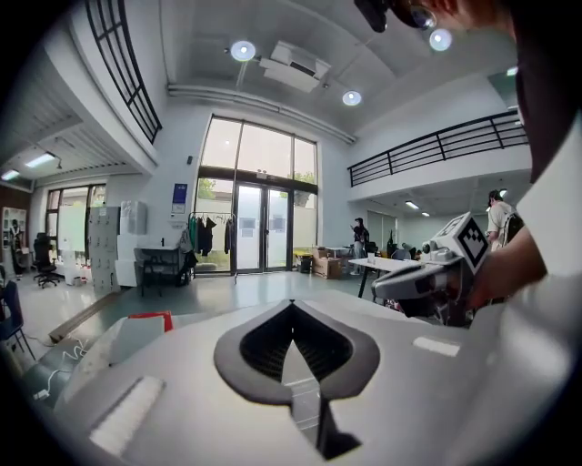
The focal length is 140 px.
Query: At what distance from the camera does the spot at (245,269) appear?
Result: approx. 3.44 m
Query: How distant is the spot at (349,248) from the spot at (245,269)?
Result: approx. 3.08 m
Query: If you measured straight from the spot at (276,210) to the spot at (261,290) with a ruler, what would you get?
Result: approx. 2.20 m
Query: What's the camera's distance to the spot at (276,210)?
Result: approx. 3.84 m
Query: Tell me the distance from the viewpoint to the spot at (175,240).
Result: approx. 2.44 m
